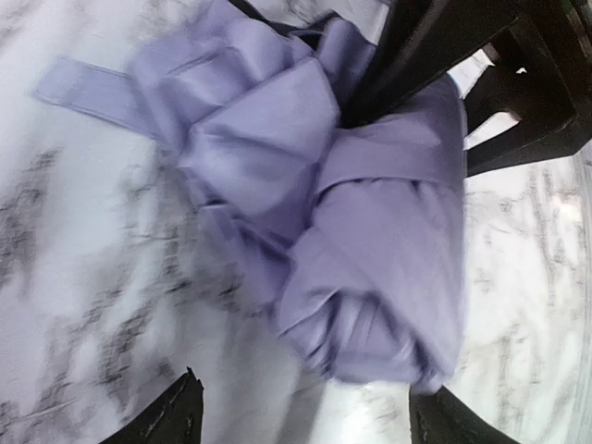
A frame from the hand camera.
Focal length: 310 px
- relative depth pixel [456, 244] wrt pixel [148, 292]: -3.3 cm
